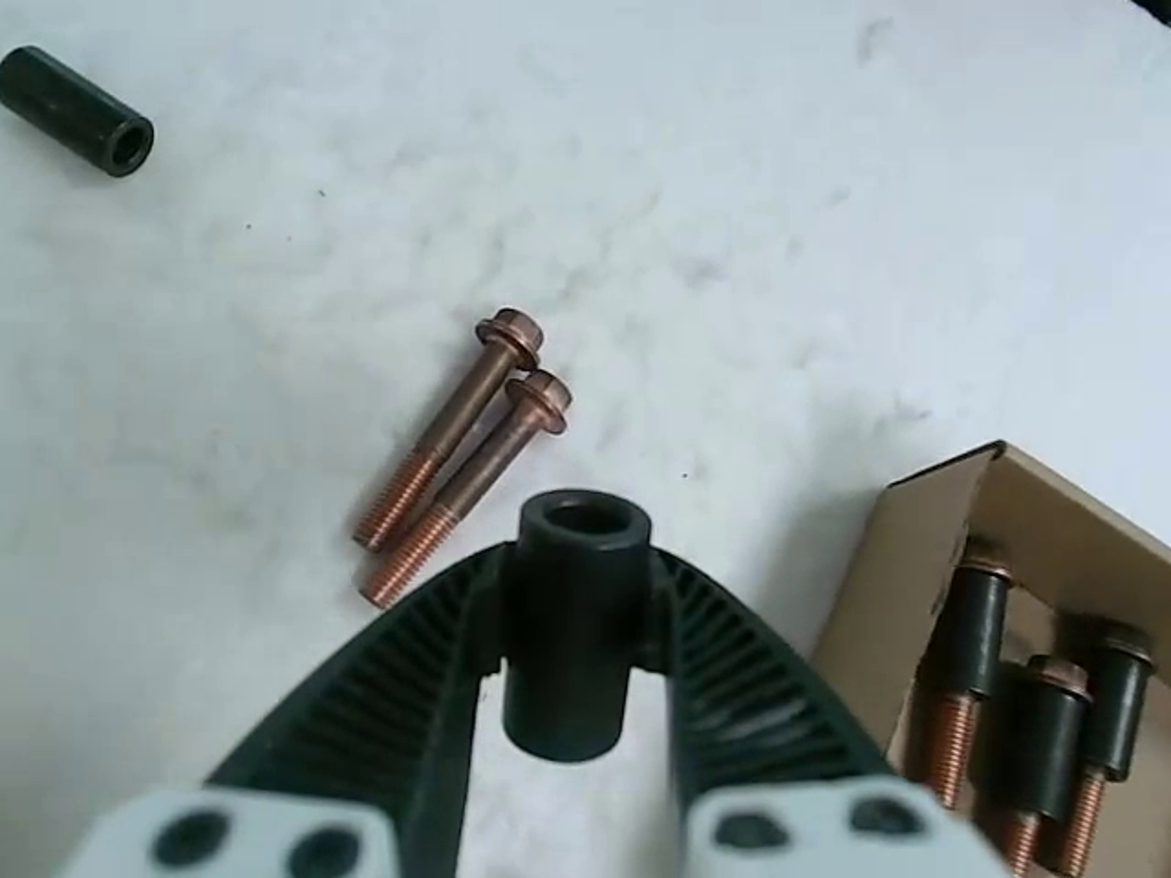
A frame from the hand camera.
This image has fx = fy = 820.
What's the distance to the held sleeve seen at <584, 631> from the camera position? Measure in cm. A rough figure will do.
approximately 12 cm
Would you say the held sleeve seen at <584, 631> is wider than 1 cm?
yes
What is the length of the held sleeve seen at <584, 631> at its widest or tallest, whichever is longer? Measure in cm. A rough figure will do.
approximately 4 cm
